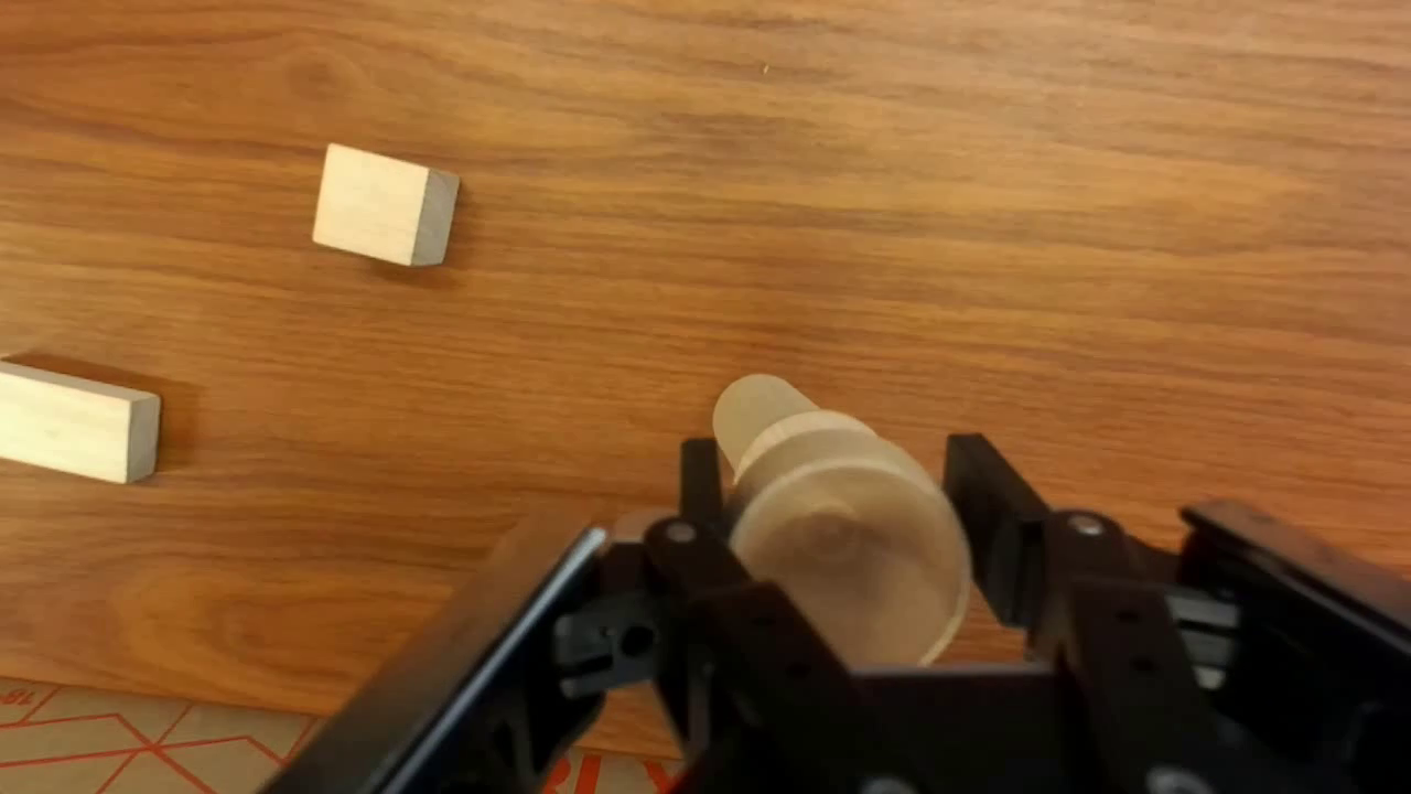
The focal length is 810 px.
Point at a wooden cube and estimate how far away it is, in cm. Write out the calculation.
Pixel: (384, 196)
Edge pixels: (372, 256), (396, 160)
Apparent span = sqrt((396 - 372)**2 + (256 - 160)**2) = 99 px
Actual span ~ 2.9 cm
Distance = focal length * actual span / apparent span = 810 * 2.9 / 99 = 23.7 cm
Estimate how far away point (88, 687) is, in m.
0.314
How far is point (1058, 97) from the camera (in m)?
0.251
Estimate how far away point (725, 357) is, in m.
0.271
